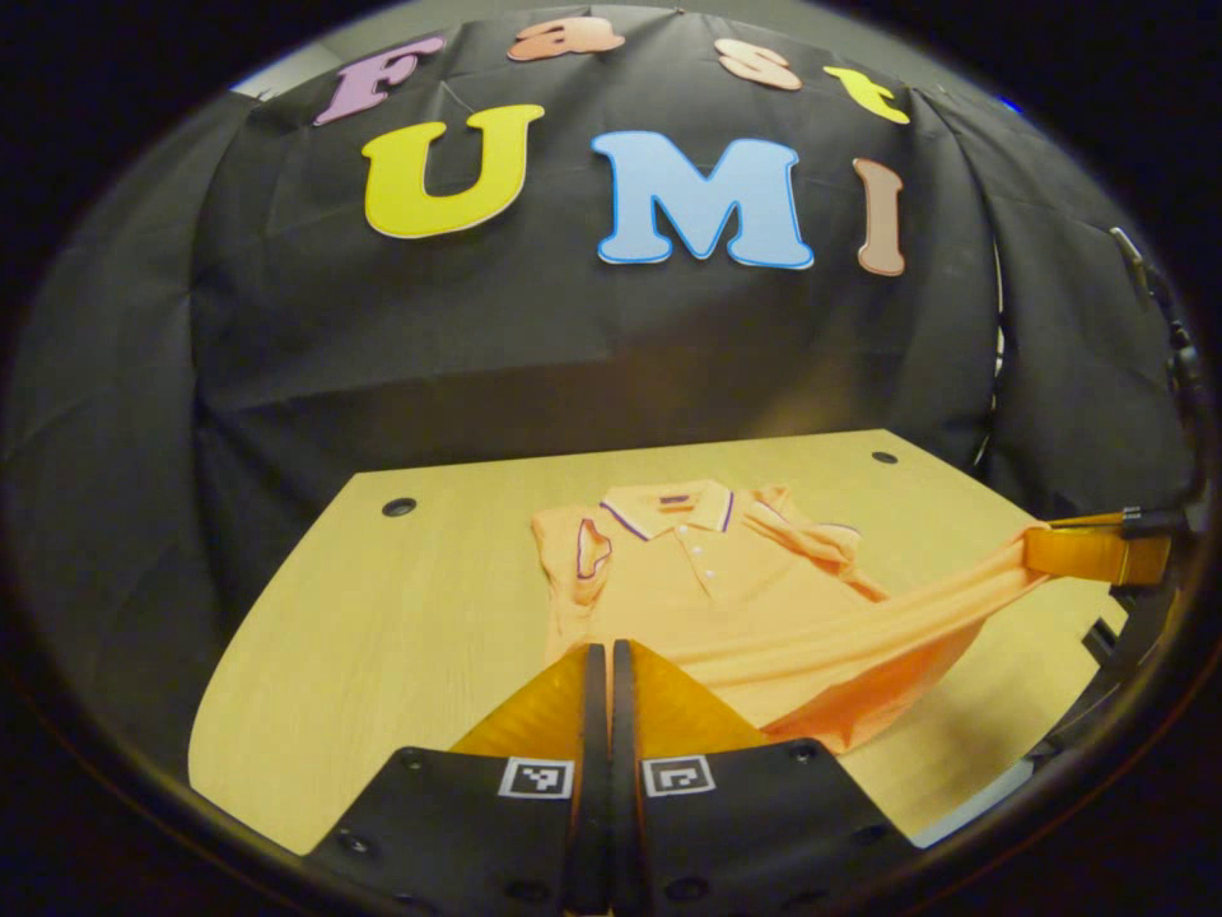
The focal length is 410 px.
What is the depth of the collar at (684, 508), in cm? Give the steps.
True size ≈ 16.5 cm
Opposite edges: (613, 515), (734, 504)
Size in the image = √((734 - 613)² + (515 - 504)²) = 121 px
Distance = focal length · true size / size in the image = 410 · 16.5 / 121 = 55.9 cm
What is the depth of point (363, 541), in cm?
49.0
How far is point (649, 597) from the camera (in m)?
0.391
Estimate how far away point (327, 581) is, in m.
0.403
